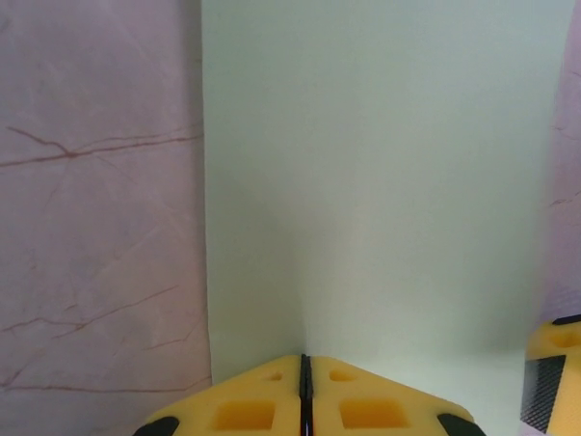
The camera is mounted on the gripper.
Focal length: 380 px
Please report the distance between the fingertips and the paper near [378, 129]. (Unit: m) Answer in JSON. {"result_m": 0.061}
